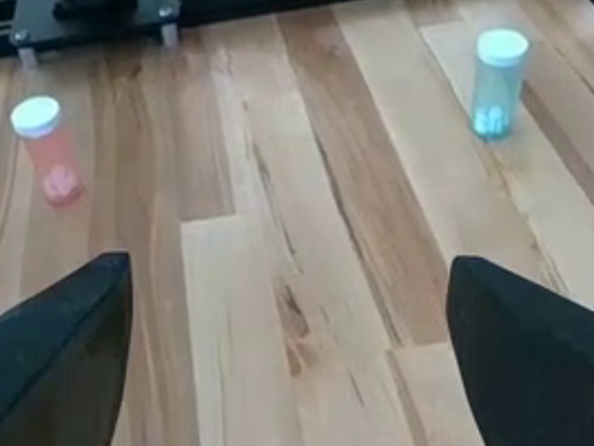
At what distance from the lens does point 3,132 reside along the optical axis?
0.461m

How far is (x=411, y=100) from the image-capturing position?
1.505 feet

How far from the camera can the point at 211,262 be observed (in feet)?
1.236

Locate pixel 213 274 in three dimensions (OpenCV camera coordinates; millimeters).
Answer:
(-44, 26, 372)

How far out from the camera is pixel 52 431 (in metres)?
0.069

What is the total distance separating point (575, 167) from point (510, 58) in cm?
7.3

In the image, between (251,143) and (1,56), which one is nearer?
(251,143)

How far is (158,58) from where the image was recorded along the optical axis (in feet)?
1.665

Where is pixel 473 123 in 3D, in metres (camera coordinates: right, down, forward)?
(0.105, -0.061, 0.437)

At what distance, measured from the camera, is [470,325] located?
0.103m

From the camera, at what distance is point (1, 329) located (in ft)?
0.249

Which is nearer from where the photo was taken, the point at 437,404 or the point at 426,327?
the point at 437,404

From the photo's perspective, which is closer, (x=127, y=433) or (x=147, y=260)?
(x=127, y=433)

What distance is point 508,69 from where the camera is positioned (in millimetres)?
393

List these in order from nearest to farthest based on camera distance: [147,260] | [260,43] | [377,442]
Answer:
[377,442]
[147,260]
[260,43]

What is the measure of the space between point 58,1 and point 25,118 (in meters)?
0.185

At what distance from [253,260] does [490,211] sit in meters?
0.129

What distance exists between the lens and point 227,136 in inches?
17.51

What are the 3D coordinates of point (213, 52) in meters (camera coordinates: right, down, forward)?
(-0.061, -0.124, 0.510)

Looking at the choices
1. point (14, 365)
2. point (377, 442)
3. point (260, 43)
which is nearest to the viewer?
point (14, 365)

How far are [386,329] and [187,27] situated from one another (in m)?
0.300

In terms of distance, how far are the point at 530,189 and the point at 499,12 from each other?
18.1 centimetres

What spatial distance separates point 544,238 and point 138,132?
0.814 feet
